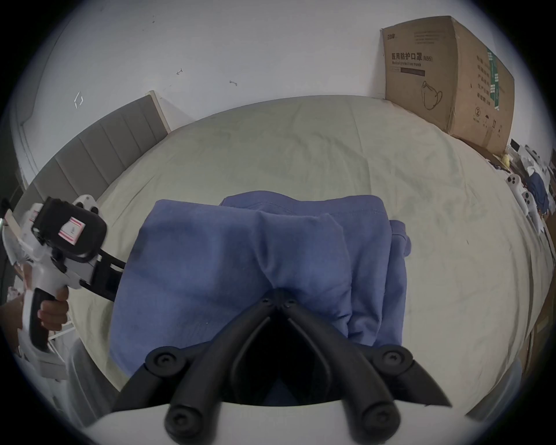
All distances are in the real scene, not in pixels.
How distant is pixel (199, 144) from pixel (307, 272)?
47.8 cm

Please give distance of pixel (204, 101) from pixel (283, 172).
106.5 cm

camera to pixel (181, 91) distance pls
75.0 cm

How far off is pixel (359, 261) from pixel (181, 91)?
131.8 cm

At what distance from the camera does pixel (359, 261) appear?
10.5 cm

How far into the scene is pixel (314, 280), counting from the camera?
9.6 cm

